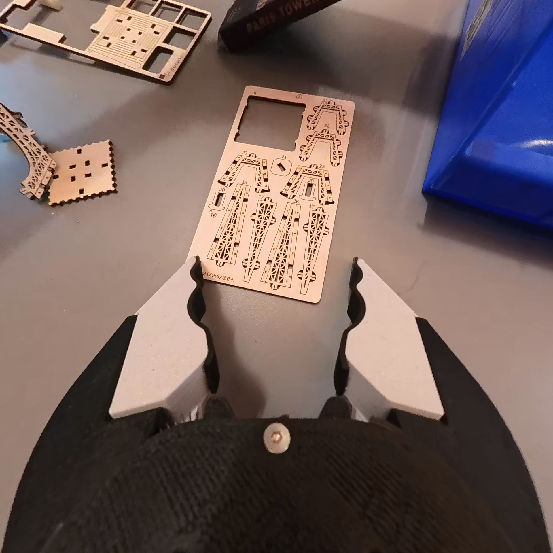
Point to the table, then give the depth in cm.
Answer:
(119, 269), 15.4 cm

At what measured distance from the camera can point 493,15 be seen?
13.4cm

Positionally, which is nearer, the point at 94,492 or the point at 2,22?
the point at 94,492

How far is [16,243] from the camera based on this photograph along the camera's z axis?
0.160 m

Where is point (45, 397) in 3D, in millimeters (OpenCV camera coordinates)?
(-134, 70, 134)

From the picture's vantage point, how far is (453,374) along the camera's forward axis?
0.219 feet

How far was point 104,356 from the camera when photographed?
0.235 feet

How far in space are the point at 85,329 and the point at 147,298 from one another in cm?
4.1

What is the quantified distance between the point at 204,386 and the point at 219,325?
2.89 inches

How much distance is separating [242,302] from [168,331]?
0.227ft

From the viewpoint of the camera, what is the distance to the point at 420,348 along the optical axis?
0.075 metres

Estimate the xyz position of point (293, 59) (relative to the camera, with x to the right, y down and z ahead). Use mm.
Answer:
(15, -188, 201)

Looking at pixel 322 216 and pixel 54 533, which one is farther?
pixel 322 216

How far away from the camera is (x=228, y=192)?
0.545ft

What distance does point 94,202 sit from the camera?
0.551 feet

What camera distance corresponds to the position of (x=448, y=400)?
0.198 ft

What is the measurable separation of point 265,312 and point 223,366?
0.040m

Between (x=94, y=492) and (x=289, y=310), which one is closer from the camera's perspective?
(x=94, y=492)
